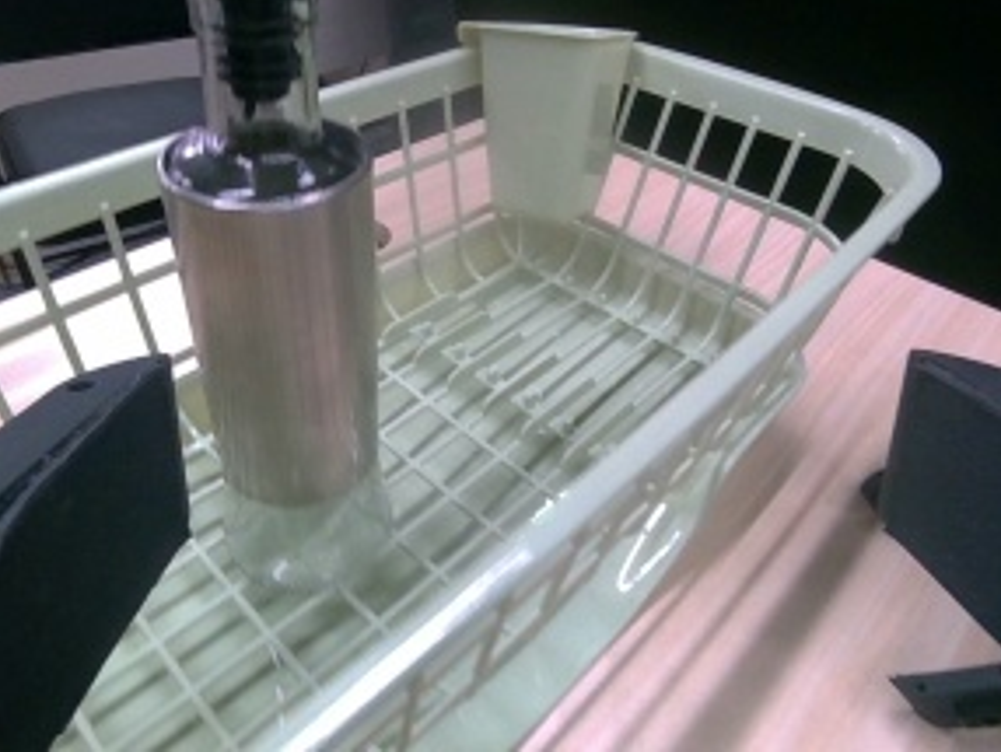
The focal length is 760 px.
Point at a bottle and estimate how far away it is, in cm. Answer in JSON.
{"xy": [264, 173], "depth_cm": 18.5}
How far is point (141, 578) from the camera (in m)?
0.085
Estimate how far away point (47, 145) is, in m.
1.130
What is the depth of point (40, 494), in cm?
6.6
